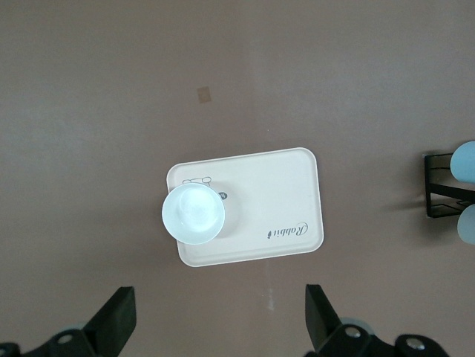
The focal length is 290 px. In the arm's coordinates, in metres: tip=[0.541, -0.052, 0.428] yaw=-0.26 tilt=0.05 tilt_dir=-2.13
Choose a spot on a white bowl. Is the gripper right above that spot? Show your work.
White bowl: at (194, 207)
Going straight down, the gripper lands at: (238, 182)
Offset right in the picture ≈ -0.090 m
Offset up in the picture ≈ -0.048 m
Picture right, in the arm's axes = (cos(yaw), sin(yaw)) = (cos(-0.26), sin(-0.26)) = (0.966, -0.257)
Picture up, in the arm's axes = (-sin(yaw), cos(yaw)) = (0.257, 0.966)
Move = offset right × picture right + offset up × picture up = -0.090 × (0.966, -0.257) + (-0.048) × (0.257, 0.966) = (-0.099, -0.023) m
New position = tip + move = (0.541, -0.052) + (-0.099, -0.023) = (0.442, -0.075) m
Length of the move = √((-0.099)² + (-0.023)²) = 0.102 m
Lined up (within 0.02 m)? 0.102 ≥ 0.02, so no
